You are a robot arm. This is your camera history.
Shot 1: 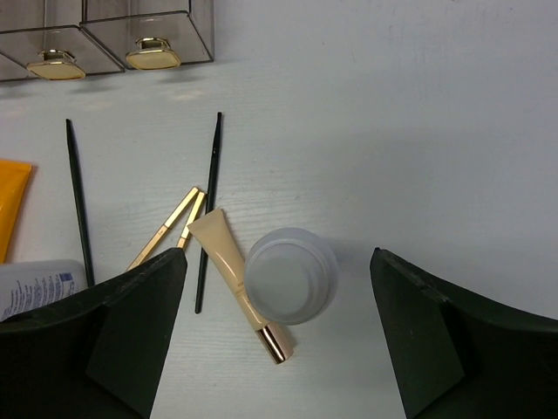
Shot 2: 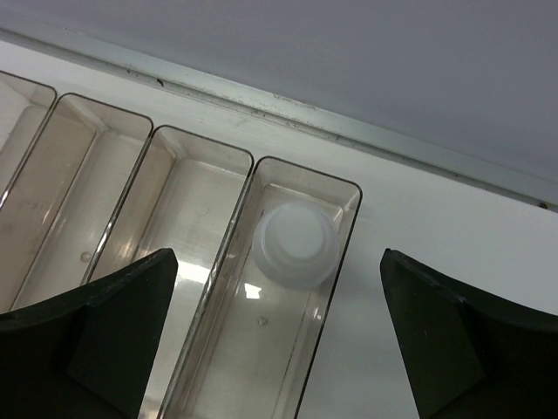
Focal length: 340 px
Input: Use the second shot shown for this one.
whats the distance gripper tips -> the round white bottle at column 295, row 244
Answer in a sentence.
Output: The straight-line distance between the gripper tips and the round white bottle at column 295, row 244 is 1.7cm.
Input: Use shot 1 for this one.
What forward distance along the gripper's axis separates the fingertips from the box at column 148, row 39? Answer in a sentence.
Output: Along where the gripper points, the separation between its tips and the box at column 148, row 39 is 17.9cm.
